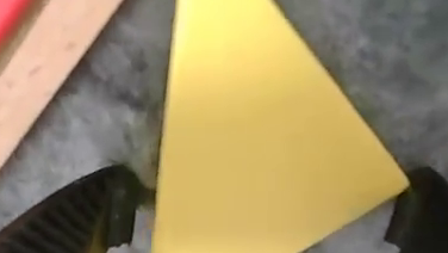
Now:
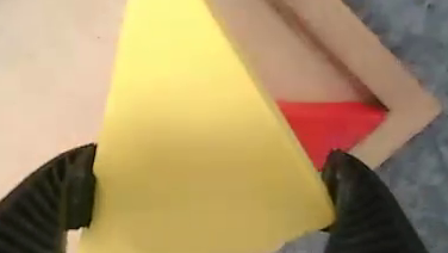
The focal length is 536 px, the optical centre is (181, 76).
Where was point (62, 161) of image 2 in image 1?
on the gripper
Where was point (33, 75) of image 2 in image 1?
out of view
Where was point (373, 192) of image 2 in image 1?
on the gripper
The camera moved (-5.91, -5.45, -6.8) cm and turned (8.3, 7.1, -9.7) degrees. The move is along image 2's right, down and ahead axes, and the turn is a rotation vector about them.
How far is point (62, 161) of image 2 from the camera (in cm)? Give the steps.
Match in image 1: it moves with the camera, so can't triangulate
Depth by eye ~ 11.9 cm
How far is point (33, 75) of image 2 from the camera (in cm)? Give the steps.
Match in image 1: out of view, so can't triangulate
Depth by eye ~ 14.1 cm
